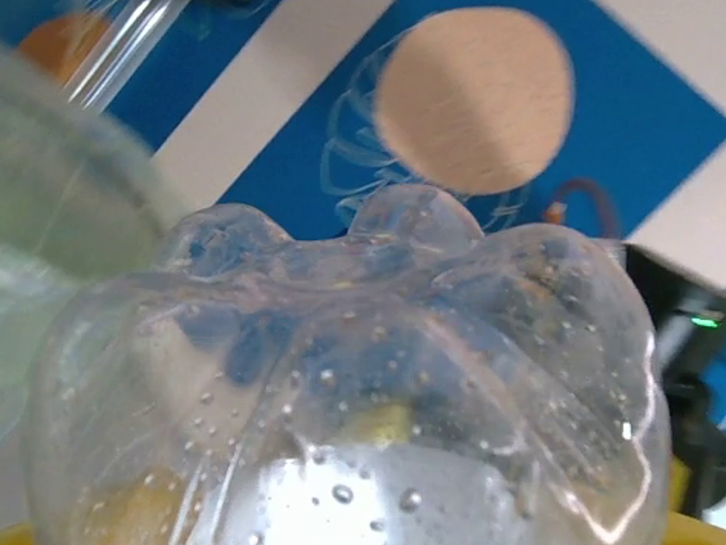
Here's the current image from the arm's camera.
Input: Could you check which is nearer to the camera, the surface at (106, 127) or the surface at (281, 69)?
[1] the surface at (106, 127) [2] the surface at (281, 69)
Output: 1
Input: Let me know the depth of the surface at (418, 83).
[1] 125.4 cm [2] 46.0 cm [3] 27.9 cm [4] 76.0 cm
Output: 4
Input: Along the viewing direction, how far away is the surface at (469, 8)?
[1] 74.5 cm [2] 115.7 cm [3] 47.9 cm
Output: 1
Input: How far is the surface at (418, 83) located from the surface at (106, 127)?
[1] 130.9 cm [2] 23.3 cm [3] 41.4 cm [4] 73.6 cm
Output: 3
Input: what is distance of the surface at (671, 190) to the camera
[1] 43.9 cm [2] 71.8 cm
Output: 2
